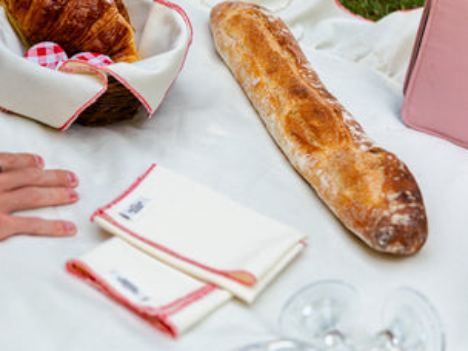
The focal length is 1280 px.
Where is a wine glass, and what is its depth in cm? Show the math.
Pixel: (320, 313)
Edges: (279, 324), (357, 304)
Size in the image = √((357 − 279)² + (324 − 304)²) = 81 px
Real size ≈ 7.4 cm
Distance = focal length × real size / size in the image = 1280 × 7.4 / 81 = 116.9 cm
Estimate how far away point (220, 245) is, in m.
1.239
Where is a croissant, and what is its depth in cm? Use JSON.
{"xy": [60, 11], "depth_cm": 142.5}
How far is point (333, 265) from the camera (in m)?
1.265
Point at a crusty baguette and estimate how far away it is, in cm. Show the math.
Pixel: (319, 131)
Edges: (217, 5), (414, 251)
Size in the image = √((414 − 217)² + (251 − 5)²) = 315 px
Real size ≈ 33.7 cm
Distance = focal length × real size / size in the image = 1280 × 33.7 / 315 = 136.9 cm
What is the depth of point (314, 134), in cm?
137.0
